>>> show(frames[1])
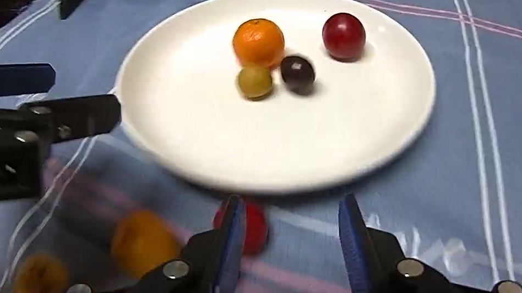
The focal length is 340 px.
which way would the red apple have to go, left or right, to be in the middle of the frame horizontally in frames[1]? left
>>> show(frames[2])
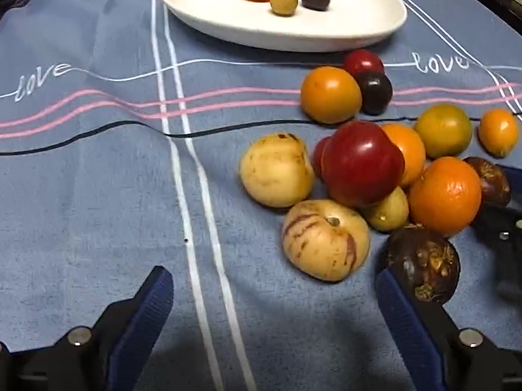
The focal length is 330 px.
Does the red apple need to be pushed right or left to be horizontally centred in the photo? left
